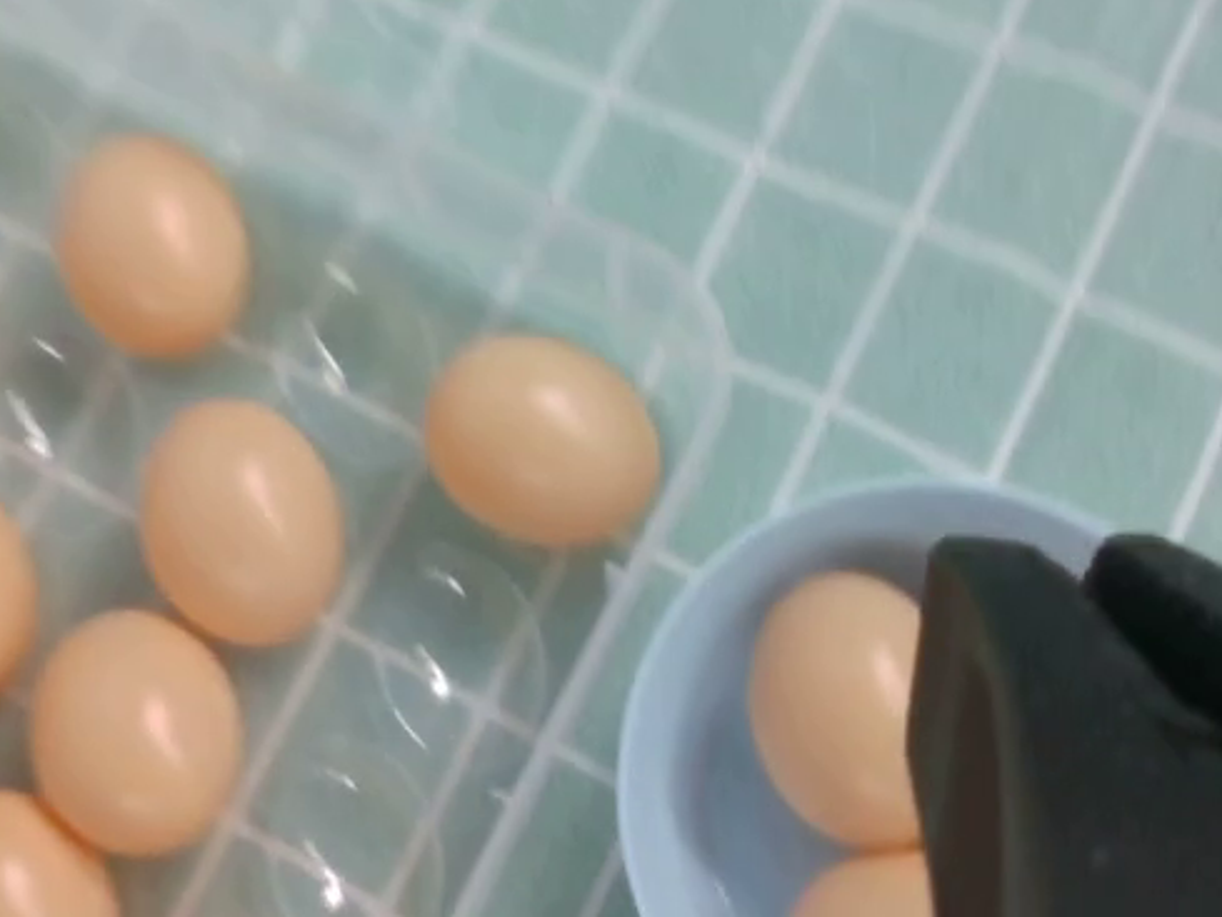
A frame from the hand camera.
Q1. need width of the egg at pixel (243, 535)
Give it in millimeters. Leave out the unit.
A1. 42

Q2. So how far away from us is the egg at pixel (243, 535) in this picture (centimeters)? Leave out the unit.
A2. 31.5

